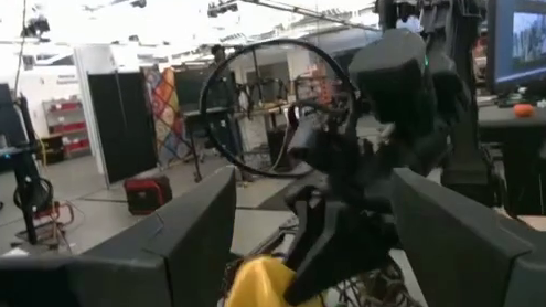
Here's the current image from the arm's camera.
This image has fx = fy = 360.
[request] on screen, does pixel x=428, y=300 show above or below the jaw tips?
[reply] below
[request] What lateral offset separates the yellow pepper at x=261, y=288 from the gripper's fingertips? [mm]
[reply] left: 25mm
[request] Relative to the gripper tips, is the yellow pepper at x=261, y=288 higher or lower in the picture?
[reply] lower
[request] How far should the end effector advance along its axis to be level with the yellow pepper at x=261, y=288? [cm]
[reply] approximately 10.1cm
